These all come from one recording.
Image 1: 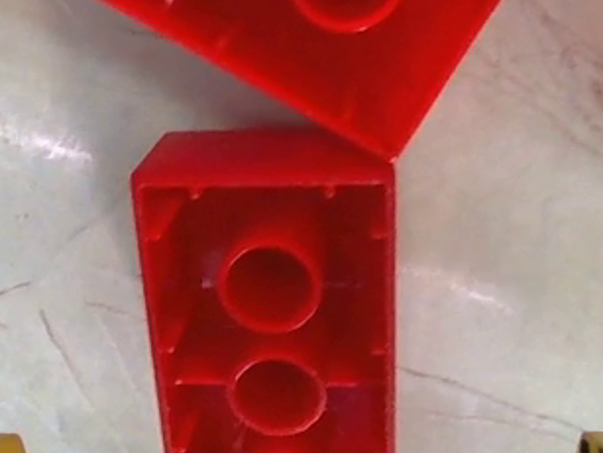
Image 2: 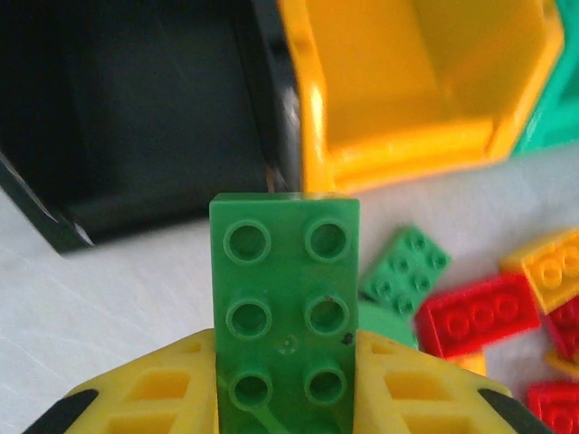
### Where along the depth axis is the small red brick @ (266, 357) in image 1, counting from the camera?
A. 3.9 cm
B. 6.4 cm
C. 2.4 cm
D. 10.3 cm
D

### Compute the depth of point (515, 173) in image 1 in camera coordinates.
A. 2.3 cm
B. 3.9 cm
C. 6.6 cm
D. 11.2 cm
D

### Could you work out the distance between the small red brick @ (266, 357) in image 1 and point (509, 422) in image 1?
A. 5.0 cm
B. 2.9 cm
A

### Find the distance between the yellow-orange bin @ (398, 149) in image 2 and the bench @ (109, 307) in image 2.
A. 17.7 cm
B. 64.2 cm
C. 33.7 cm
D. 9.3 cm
A

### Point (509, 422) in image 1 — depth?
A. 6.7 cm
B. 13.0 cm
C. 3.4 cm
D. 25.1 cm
B

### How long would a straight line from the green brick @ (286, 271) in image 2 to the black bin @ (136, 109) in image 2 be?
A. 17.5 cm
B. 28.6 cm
A

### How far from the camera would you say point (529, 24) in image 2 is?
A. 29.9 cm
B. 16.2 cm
B

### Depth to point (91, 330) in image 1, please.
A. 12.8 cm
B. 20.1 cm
A

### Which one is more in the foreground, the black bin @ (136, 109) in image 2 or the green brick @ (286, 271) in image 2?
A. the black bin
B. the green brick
B

